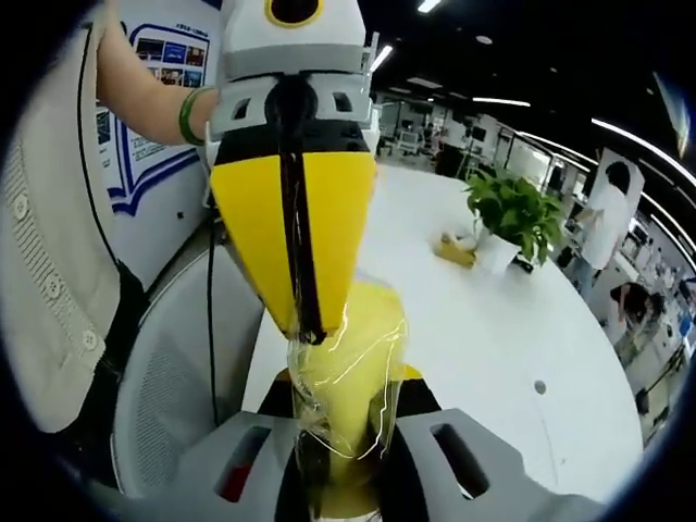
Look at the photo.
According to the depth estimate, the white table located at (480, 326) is 47.7 centimeters from the camera.
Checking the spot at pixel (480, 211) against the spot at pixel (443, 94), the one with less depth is the spot at pixel (480, 211).
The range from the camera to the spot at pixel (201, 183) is 170.1 centimeters.
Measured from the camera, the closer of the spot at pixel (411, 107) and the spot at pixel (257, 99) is the spot at pixel (257, 99).
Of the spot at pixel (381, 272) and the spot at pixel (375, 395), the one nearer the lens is the spot at pixel (375, 395).
